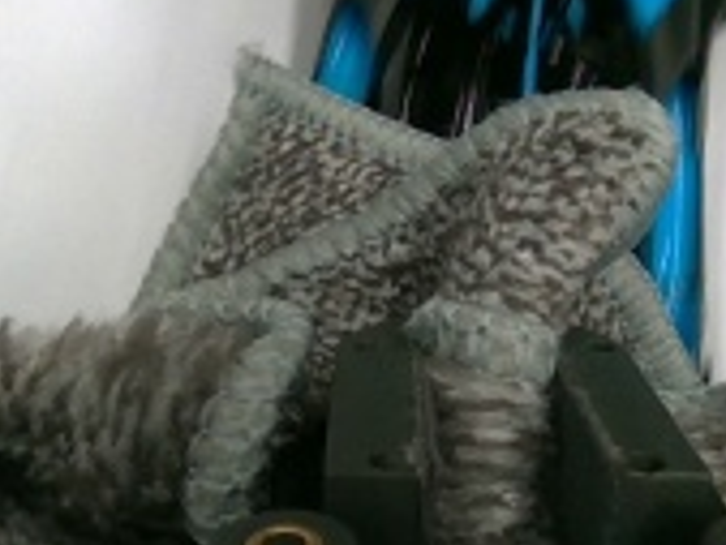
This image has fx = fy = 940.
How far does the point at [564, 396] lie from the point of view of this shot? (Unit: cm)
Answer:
approximately 8.6 centimeters
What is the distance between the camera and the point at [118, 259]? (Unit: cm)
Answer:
approximately 15.8 centimeters
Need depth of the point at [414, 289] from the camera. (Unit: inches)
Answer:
approximately 4.2 inches
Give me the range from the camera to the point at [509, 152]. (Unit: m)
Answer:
approximately 0.099 meters
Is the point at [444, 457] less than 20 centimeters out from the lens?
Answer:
yes
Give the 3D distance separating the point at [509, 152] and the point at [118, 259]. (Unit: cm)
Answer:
approximately 8.2 centimeters
